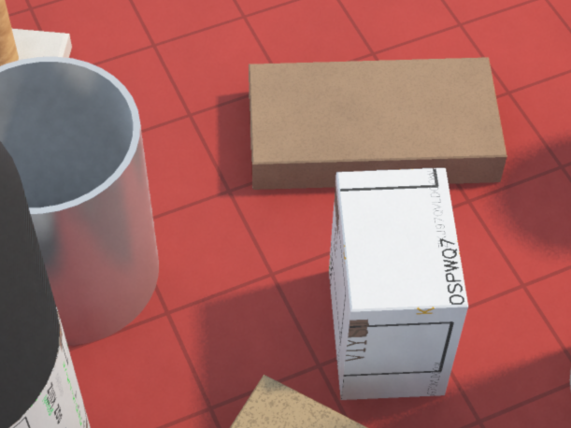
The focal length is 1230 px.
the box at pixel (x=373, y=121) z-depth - 651 mm
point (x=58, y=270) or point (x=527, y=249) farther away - point (x=527, y=249)
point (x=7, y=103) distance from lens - 568 mm
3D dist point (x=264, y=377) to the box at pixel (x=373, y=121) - 167 mm
